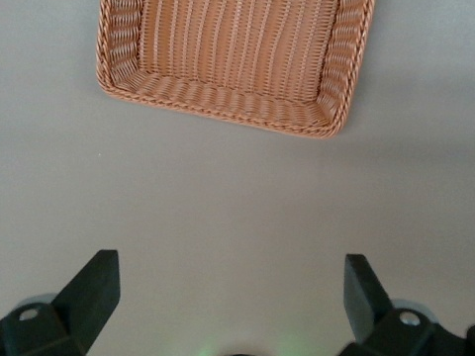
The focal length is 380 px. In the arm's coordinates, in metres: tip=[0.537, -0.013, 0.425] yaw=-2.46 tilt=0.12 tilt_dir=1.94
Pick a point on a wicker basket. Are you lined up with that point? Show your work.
Wicker basket: at (235, 22)
Spot straight below the gripper: (258, 121)
Offset right in the picture ≈ -0.033 m
Offset up in the picture ≈ 0.135 m
Picture right, in the arm's axes = (cos(yaw), sin(yaw)) = (cos(-2.46), sin(-2.46)) = (-0.777, -0.630)
Picture up, in the arm's axes = (-sin(yaw), cos(yaw)) = (0.630, -0.777)
Move = offset right * picture right + offset up * picture up = -0.033 * (-0.777, -0.630) + 0.135 * (0.630, -0.777) = (0.111, -0.084) m
New position = tip + move = (0.537, -0.013) + (0.111, -0.084) = (0.648, -0.097) m
Distance to move = sqrt(0.111^2 + (-0.084)^2) = 0.139 m
Lined up (within 0.02 m)? 0.139 >= 0.02, so no
